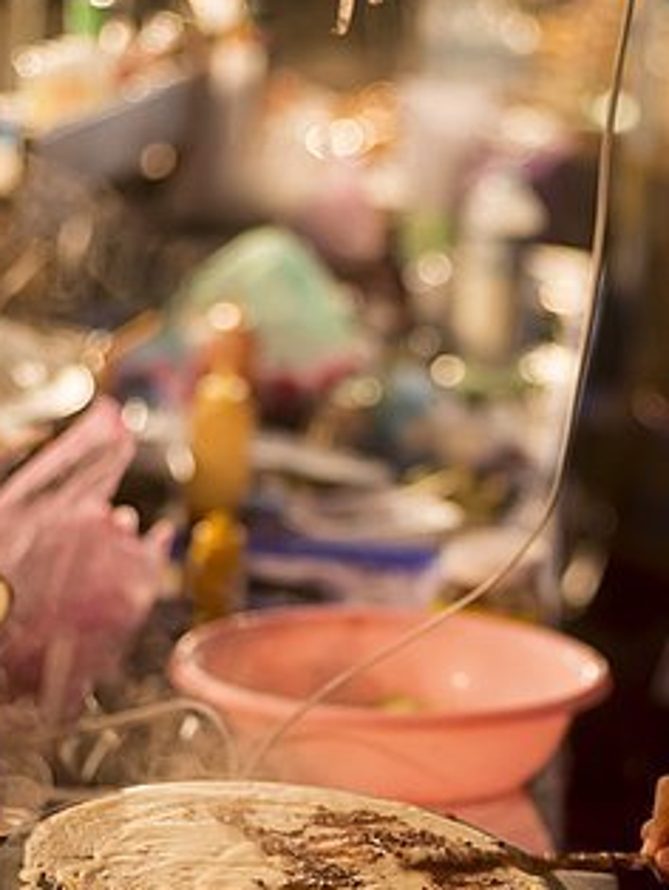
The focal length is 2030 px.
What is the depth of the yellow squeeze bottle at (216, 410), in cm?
361.7
